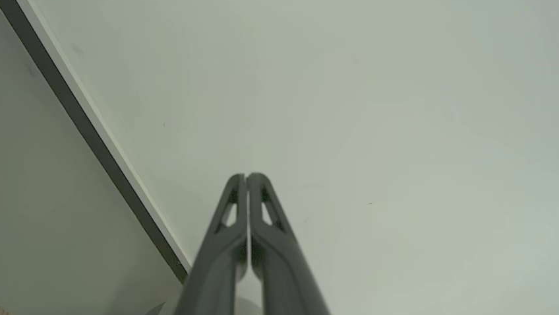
depth at the spot at (2, 100): 51 cm
the spot at (275, 42) range from camera: 59 cm
closer to camera (the spot at (483, 1) vs the spot at (159, 204)): The spot at (483, 1)
viewer distance to the spot at (132, 43): 58 cm
the spot at (249, 91) depth (from camera): 64 cm
